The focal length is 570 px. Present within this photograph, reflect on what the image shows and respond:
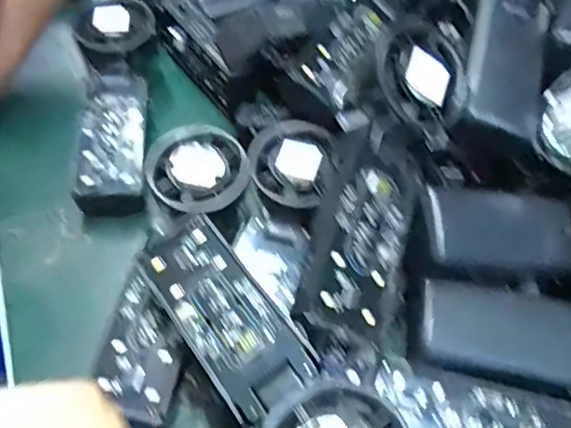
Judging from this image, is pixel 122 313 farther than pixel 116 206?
No

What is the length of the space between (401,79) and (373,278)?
0.104 m

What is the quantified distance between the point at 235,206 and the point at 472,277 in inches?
5.35

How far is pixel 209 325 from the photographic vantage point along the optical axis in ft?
0.879

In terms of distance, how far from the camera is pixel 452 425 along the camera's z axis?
0.911 ft

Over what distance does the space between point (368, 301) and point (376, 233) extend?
35mm

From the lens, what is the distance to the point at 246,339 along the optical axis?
0.854ft

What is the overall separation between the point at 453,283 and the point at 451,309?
0.044 ft

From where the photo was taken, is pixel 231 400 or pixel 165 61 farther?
pixel 165 61

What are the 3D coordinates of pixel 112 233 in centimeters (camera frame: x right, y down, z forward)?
(-11.2, 1.2, 36.8)

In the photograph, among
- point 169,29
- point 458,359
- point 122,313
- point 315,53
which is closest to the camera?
point 458,359

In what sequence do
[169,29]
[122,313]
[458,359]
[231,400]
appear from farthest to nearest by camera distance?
[169,29], [122,313], [458,359], [231,400]

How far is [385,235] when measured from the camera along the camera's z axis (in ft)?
0.953

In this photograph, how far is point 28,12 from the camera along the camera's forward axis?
1.304 feet

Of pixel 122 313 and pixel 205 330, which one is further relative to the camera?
pixel 122 313

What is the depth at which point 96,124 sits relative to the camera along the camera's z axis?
0.396 meters

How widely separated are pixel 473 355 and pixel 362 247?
0.247 ft

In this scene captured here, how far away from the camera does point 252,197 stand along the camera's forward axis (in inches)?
13.12

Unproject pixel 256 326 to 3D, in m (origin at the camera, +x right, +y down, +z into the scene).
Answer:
(-0.013, 0.052, 0.262)

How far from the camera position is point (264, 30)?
349 millimetres

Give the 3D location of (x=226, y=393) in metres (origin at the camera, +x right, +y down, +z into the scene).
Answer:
(-0.026, 0.080, 0.253)

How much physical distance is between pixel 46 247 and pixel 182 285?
0.451 feet

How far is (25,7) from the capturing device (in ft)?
1.285
